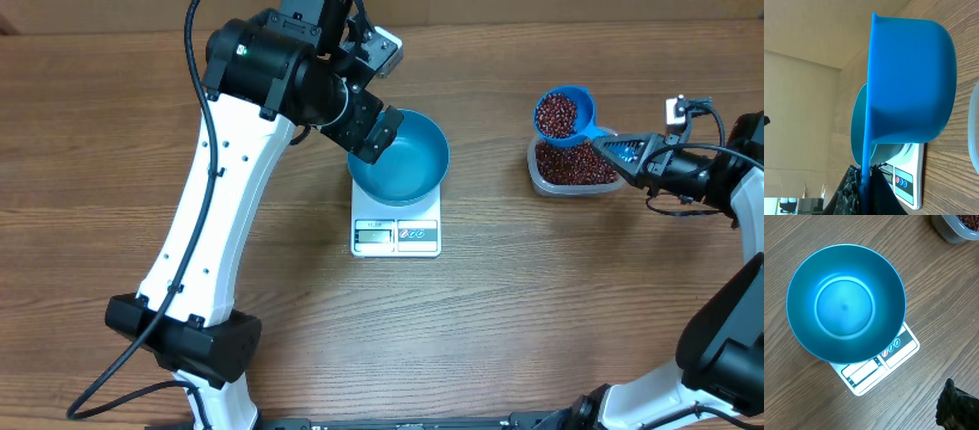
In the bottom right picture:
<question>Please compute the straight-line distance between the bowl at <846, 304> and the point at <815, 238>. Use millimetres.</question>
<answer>Around 147 millimetres.</answer>
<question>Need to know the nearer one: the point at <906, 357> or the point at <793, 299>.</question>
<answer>Should be the point at <793, 299>.</answer>
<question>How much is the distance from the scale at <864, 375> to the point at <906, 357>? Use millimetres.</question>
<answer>84 millimetres or so.</answer>
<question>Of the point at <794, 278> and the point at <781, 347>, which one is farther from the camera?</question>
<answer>That's the point at <781, 347>.</answer>
